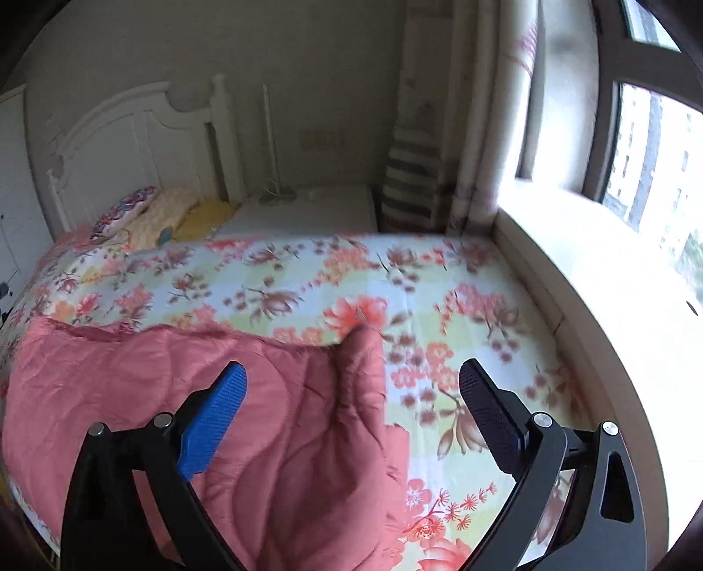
Q1. Distance of the pale sill at (585, 272) from the lens (centimeters)? Return JSON.
A1. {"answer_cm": 25.6}

Q2. Compute the depth of the curtain at (422, 132) in camera coordinates. Give it in centimeters. Return JSON.
A2. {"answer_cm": 64.9}

Q3. Which lies at the greater depth: the yellow blanket at (207, 218) or the flowered sheet at (440, 303)? Return JSON.
A3. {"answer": "yellow blanket"}

Q4. camera to the surface at (258, 233) distance pls
Give it in centimeters. Return JSON.
A4. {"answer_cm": 79.6}

